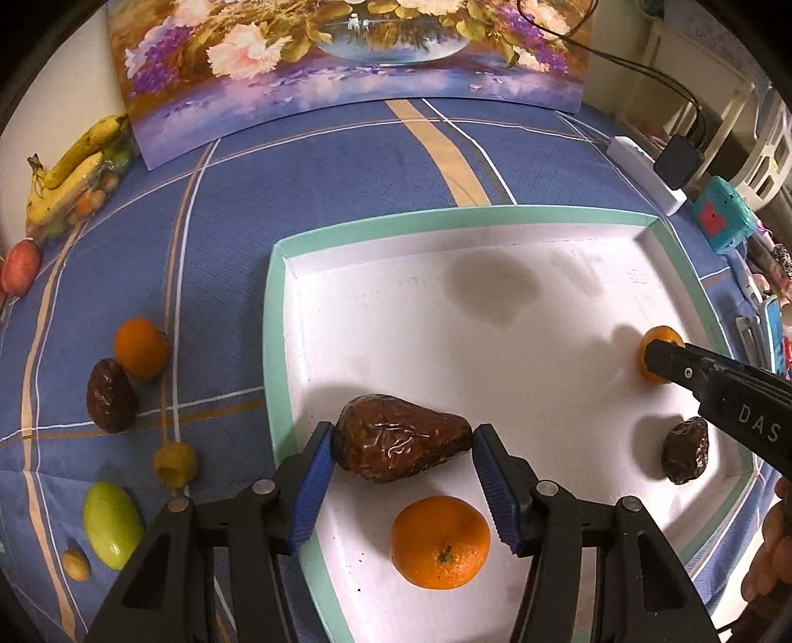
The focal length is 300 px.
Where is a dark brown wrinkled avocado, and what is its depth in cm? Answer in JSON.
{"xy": [386, 438], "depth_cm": 10.0}
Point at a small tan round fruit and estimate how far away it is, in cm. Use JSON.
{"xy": [174, 461], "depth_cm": 10.3}
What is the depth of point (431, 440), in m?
0.105
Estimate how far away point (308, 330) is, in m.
0.147
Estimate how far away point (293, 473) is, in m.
0.081
